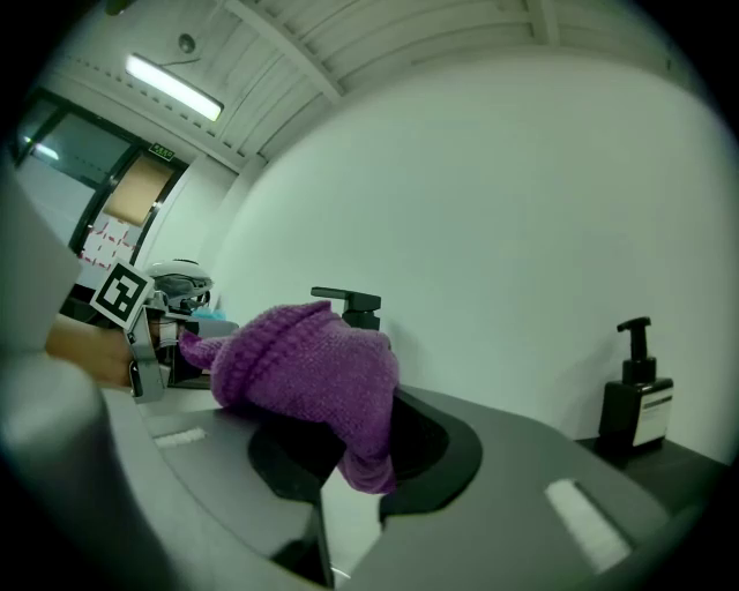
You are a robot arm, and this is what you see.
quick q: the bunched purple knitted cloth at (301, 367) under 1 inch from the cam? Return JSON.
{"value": false}
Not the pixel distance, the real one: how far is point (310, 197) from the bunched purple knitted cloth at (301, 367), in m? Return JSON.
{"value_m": 0.659}
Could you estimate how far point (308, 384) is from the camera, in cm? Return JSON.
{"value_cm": 6.9}
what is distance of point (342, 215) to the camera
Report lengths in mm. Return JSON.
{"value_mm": 427}
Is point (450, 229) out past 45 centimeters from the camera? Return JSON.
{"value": false}
